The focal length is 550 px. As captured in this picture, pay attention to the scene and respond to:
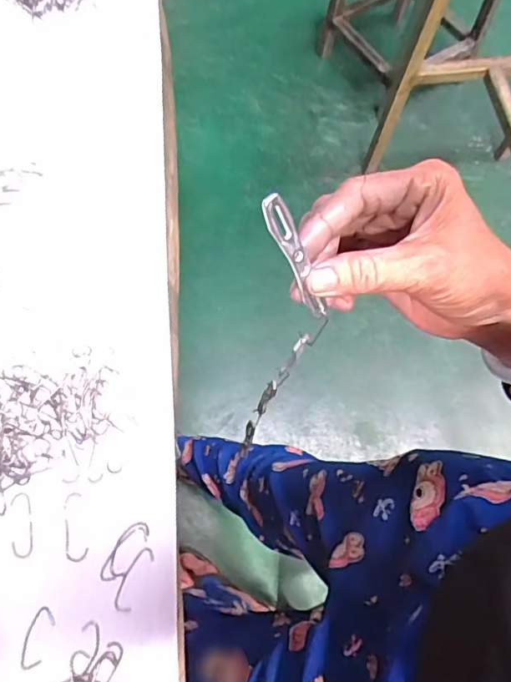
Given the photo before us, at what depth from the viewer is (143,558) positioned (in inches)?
14.95

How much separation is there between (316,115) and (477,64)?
43.9cm

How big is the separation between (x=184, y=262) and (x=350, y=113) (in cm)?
67.1

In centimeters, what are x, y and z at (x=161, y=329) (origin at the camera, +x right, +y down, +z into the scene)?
(-7.4, -0.9, 43.3)

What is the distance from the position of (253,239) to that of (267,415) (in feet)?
1.490

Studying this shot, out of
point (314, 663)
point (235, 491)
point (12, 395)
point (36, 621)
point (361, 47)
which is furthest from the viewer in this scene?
point (361, 47)

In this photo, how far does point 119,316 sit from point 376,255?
251 mm

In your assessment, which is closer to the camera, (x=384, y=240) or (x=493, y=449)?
(x=384, y=240)

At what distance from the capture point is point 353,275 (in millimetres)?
243

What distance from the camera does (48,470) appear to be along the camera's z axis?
39.6 cm

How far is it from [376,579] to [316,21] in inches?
60.76

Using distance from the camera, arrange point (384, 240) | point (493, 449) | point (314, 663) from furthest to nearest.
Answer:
point (493, 449) > point (314, 663) > point (384, 240)

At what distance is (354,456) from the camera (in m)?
1.214

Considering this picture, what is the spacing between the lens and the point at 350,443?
1.211m

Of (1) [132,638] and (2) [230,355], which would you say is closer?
(1) [132,638]

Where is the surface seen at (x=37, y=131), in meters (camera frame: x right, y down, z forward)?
(-0.199, -0.191, 0.489)

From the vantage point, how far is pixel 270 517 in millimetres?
742

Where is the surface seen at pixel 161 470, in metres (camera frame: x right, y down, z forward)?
(-0.068, 0.093, 0.399)

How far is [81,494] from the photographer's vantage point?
0.392 meters

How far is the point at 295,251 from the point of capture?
0.769 ft

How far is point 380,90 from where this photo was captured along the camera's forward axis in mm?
1497

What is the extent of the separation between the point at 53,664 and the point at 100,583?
0.054 metres

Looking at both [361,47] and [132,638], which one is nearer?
[132,638]
